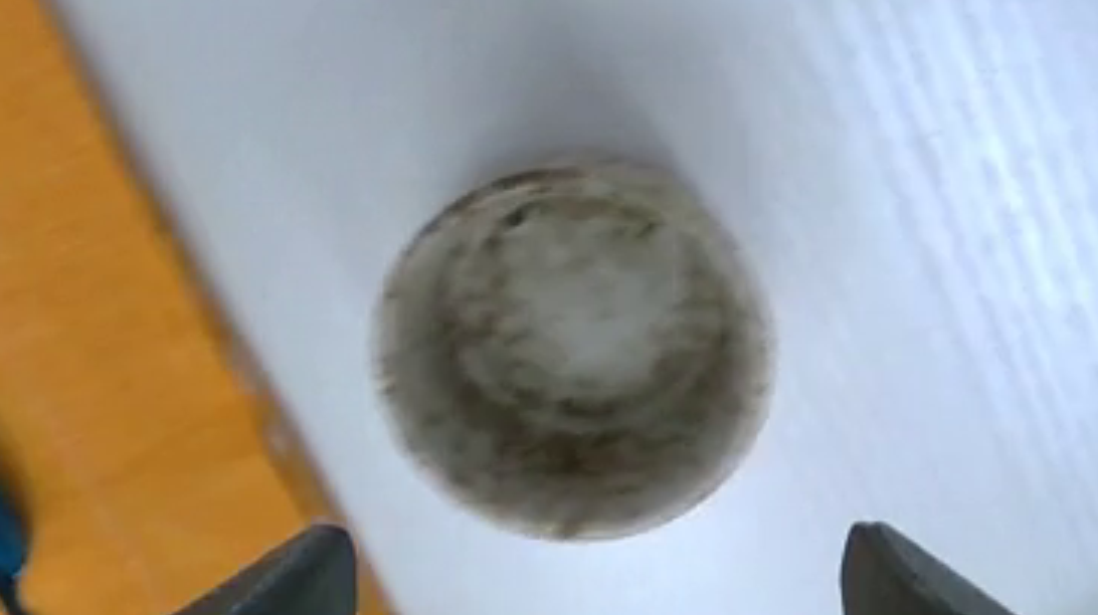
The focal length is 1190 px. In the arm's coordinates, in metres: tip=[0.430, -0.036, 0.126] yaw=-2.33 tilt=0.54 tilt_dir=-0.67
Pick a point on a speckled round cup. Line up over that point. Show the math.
Speckled round cup: pixel (574, 327)
Going straight down, the gripper lands at: (628, 320)
Offset right in the picture: about -0.011 m
Offset up in the picture: about -0.003 m
Picture right, in the arm's axes = (cos(yaw), sin(yaw)) = (cos(-2.33), sin(-2.33)) = (-0.688, -0.725)
Picture up, in the arm's axes = (-sin(yaw), cos(yaw)) = (0.725, -0.688)
Move = offset right * picture right + offset up * picture up = -0.011 * (-0.688, -0.725) + (-0.003) * (0.725, -0.688) = (0.005, 0.010) m
Target = tip + move = (0.430, -0.036) + (0.005, 0.010) = (0.435, -0.026) m
Length of the move = sqrt(0.005^2 + 0.010^2) = 0.011 m
Lined up before the move (within 0.02 m)? 0.011 < 0.02, so yes
